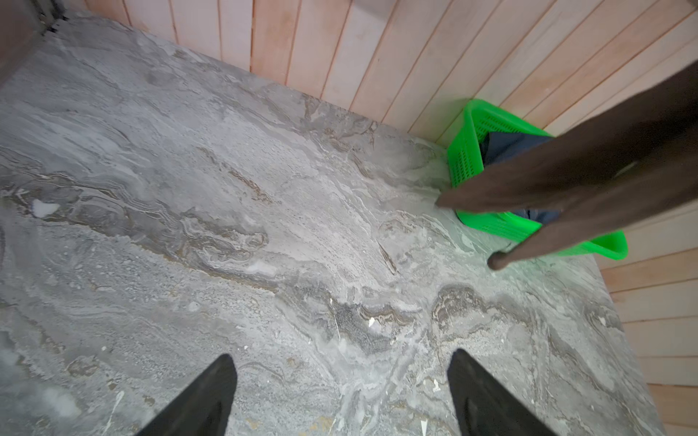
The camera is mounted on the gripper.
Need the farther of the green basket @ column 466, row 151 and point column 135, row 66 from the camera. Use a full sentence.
As for the green basket @ column 466, row 151 and point column 135, row 66, the farther away is the green basket @ column 466, row 151.
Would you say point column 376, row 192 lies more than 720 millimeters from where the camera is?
No.
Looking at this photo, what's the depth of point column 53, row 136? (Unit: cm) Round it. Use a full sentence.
Along the camera's viewing axis, point column 53, row 136 is 29 centimeters out.
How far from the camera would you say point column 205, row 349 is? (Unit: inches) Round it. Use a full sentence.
Point column 205, row 349 sits 10 inches from the camera.
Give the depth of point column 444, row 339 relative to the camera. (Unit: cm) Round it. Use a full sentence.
From where the picture was taken, point column 444, row 339 is about 36 centimeters away.
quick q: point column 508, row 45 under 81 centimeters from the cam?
Yes.
